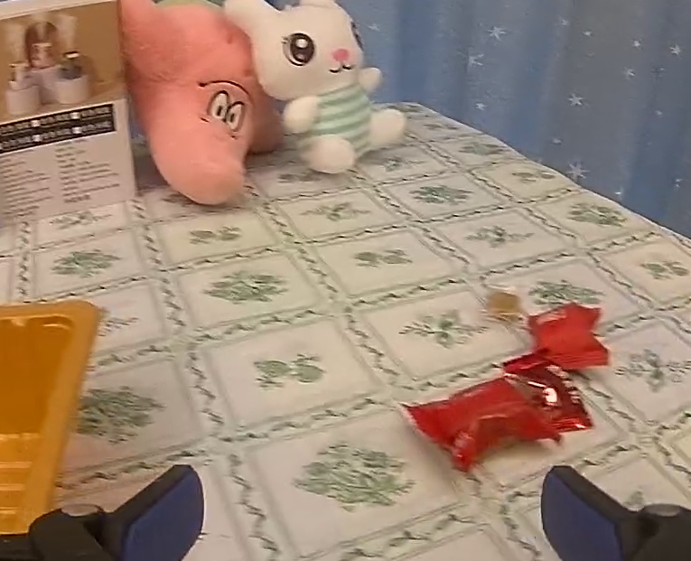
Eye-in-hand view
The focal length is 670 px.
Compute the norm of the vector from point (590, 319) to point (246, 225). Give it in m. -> ~0.278 meters
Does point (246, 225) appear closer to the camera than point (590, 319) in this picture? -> no
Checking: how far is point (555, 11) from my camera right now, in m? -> ~0.875 meters
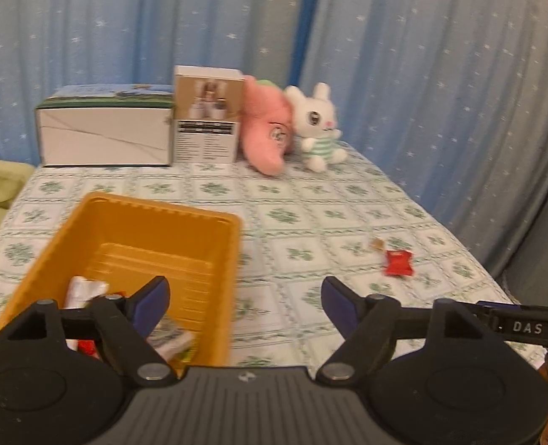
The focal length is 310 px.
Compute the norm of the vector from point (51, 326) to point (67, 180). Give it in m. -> ~0.532 meters
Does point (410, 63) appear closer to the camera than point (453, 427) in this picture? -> no
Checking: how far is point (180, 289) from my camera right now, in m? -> ~0.368 meters
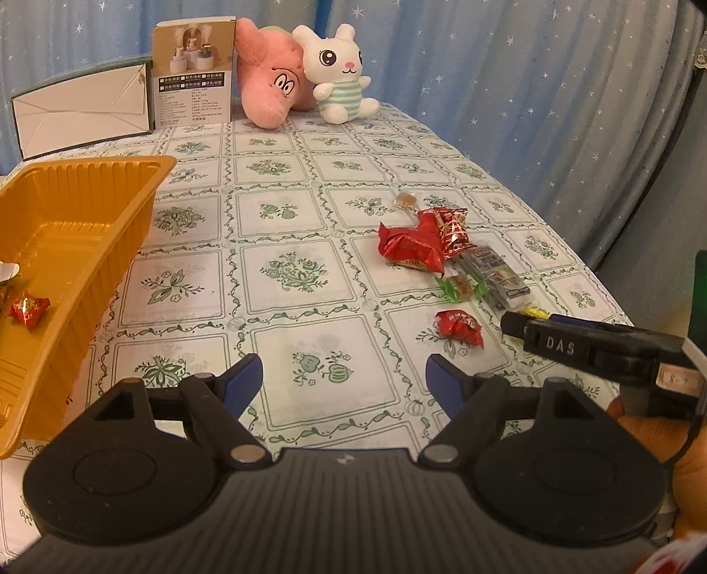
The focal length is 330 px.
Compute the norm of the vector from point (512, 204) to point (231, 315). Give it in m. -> ~0.414 meters
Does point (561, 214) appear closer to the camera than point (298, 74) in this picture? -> no
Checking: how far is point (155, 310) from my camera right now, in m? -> ~0.217 meters
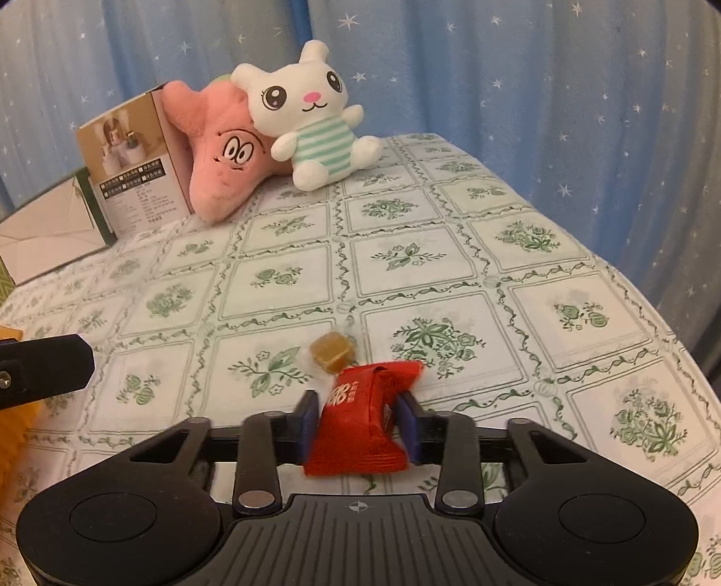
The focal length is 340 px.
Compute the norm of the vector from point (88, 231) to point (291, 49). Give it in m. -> ~0.422 meters
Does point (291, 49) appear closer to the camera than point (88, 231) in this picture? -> no
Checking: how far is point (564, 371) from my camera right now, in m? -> ~0.167 meters
